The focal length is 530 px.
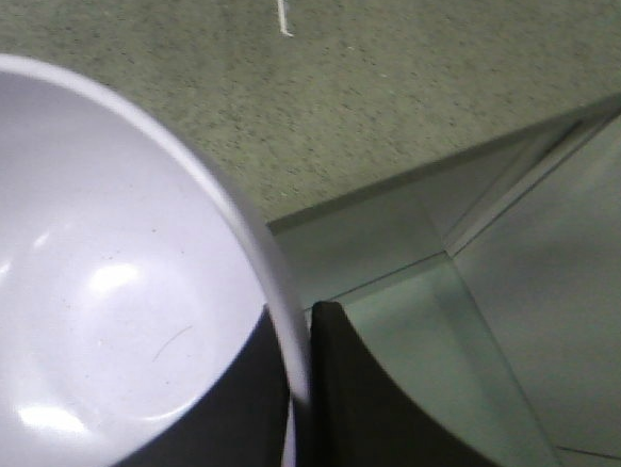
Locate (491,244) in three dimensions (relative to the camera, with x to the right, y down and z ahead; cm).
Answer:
(31.8, 1.9, 93.9)

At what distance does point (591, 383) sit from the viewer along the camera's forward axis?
80.6cm

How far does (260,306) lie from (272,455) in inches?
2.90

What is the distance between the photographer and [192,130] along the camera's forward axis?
41.3 cm

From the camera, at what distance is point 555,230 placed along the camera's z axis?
2.377 feet

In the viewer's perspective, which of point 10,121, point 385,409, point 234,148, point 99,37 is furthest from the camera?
point 99,37

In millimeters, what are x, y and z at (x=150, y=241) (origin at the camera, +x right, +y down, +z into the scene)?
(-46, 2, 152)

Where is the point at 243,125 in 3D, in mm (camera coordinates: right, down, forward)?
(-53, -86, 414)

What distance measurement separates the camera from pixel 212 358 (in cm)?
14.9

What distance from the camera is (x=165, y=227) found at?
0.15 meters

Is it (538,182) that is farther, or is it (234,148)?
(538,182)

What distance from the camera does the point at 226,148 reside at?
16.06 inches

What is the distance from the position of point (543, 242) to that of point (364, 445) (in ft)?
2.54

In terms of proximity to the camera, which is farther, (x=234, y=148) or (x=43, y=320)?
(x=234, y=148)

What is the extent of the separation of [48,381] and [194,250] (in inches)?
2.44

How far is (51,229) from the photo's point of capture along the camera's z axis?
156 mm

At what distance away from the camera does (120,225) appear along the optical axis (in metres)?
0.15

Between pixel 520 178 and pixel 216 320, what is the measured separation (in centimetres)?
67.9

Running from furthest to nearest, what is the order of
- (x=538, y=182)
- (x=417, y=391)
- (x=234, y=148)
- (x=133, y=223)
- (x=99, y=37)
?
1. (x=417, y=391)
2. (x=538, y=182)
3. (x=99, y=37)
4. (x=234, y=148)
5. (x=133, y=223)

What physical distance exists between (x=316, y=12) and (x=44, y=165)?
0.36m

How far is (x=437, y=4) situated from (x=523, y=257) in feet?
1.68

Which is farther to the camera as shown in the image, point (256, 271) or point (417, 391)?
point (417, 391)

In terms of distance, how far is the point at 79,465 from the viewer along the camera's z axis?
15.3cm
